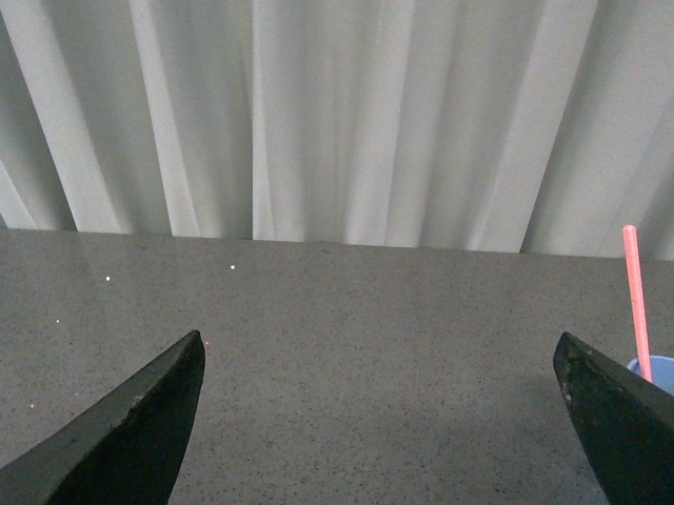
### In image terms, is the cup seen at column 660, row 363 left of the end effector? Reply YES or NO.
NO.

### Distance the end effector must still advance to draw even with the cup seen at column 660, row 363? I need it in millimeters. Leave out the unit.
174

